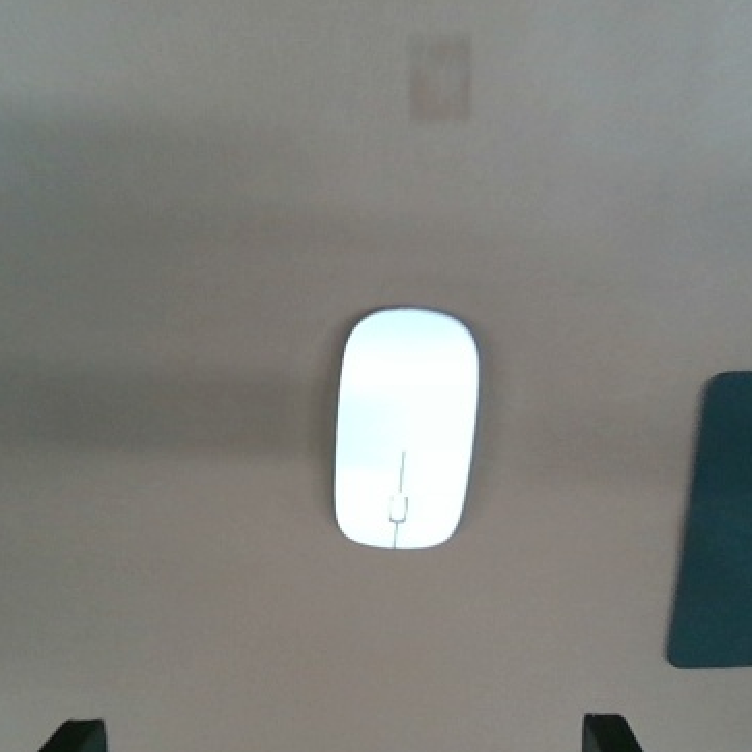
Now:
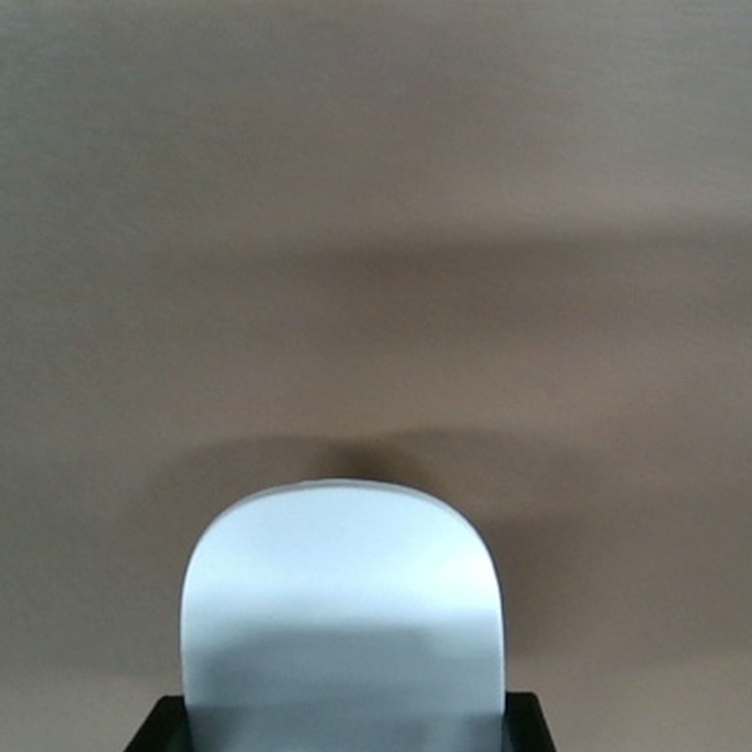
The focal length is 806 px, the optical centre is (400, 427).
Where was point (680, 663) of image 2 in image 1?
[569, 486]
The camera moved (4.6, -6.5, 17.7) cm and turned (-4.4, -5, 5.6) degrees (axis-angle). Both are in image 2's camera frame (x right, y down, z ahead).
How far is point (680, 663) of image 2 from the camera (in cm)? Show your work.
Same point in image 1: (569, 486)
Lens distortion: small
With the camera's turn undone = (569, 486) rotated by (4.4, 5, -5.6) degrees = (646, 404)
Parallax in y = 404 - 663 = -259 px
Pixels from centre = 404 - 427 = -23 px
Depth = (focal length · move down - pixels from centre · move ahead) / parallax = (806 · (-6.5) - (-23) · 17.7) / (-259) = (-5239 - (-407.1)) / (-259) = -4831.9 / (-259) = 18.7 cm
